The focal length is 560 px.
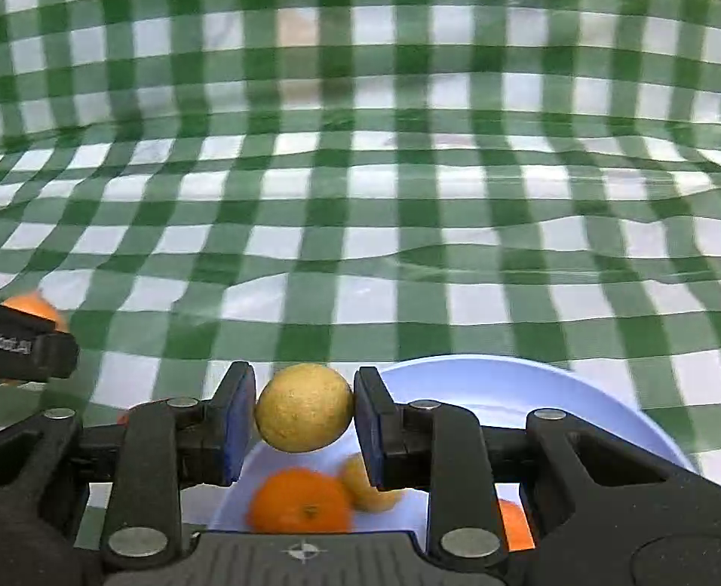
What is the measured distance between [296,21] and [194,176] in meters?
0.143

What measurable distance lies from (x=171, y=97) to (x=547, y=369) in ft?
1.154

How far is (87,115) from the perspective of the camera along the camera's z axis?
16.64 inches

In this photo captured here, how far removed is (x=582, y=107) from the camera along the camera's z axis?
41.8cm

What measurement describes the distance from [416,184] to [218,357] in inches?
6.98

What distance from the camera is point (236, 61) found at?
40.6 centimetres

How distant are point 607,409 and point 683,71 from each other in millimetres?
330

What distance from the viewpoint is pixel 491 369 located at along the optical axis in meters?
0.237

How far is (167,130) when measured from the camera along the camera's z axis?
42.9 cm

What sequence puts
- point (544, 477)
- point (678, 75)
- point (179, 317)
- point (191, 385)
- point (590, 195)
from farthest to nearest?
1. point (678, 75)
2. point (590, 195)
3. point (179, 317)
4. point (191, 385)
5. point (544, 477)

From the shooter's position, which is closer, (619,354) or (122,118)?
(619,354)

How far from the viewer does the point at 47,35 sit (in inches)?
15.10

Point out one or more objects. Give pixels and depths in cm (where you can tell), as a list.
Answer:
- light blue plate (575, 390): 22.7 cm
- small yellow-green fruit (303, 409): 12.9 cm
- small yellow fruit (363, 488)

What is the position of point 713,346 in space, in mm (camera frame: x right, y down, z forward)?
(191, 33, 260)

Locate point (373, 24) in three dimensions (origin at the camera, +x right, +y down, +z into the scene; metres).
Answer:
(0.013, -0.201, 0.390)

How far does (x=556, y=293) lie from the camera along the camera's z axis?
0.298 meters

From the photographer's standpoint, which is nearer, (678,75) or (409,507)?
(409,507)

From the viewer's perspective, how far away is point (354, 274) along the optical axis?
30.6 cm
